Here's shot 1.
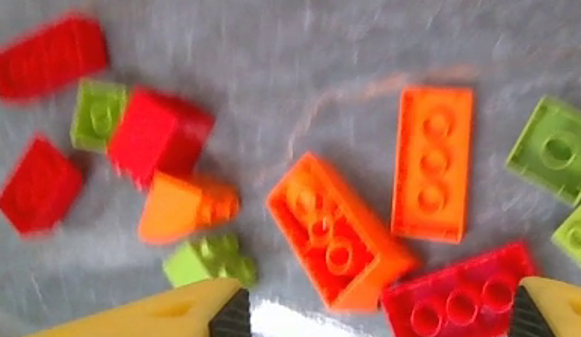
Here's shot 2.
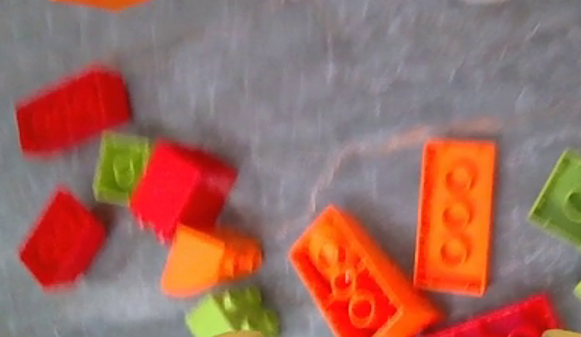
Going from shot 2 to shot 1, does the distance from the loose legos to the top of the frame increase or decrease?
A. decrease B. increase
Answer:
A
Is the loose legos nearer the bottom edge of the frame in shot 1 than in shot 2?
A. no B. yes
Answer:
A
